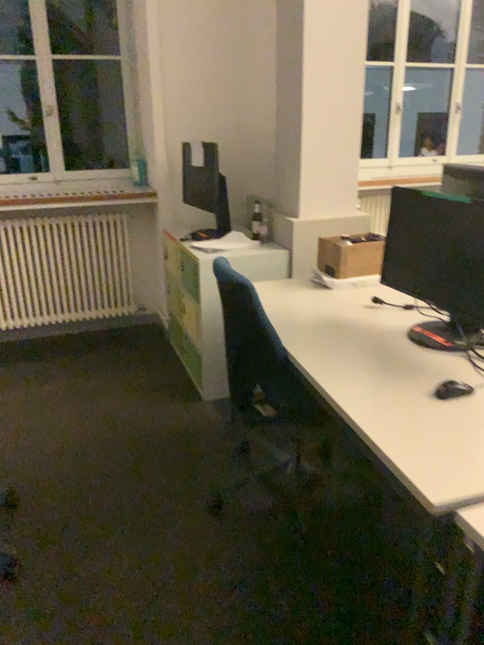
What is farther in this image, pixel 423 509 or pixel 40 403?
pixel 40 403

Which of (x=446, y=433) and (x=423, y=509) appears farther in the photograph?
(x=446, y=433)

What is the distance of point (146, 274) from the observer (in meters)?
4.00

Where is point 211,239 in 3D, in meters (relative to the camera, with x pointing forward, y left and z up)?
(3.07, 0.17, 0.44)

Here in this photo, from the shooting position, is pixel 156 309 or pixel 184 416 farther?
pixel 156 309

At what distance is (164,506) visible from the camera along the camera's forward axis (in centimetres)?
213

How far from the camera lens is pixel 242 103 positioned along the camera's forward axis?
11.2 feet

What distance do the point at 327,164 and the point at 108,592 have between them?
2.17 meters

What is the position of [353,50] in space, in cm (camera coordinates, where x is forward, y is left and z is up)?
(264, -55, 131)

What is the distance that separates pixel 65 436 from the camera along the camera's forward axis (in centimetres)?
262

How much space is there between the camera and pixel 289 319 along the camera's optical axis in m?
2.03

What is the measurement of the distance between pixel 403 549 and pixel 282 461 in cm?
70

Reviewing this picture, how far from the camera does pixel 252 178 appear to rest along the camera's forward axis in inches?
140

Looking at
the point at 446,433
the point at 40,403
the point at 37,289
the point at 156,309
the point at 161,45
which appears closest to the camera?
the point at 446,433

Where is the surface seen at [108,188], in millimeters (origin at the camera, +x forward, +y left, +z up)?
(3566, 882, 842)

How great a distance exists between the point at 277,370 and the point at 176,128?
2.17 m

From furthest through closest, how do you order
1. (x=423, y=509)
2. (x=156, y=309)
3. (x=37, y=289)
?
(x=156, y=309)
(x=37, y=289)
(x=423, y=509)

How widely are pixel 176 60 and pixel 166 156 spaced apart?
587 millimetres

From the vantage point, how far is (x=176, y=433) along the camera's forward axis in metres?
2.64

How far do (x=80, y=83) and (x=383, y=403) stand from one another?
394 centimetres

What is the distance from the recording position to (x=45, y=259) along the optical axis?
3.65 metres

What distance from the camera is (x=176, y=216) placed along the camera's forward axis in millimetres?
3666

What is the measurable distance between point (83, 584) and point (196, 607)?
0.40 metres
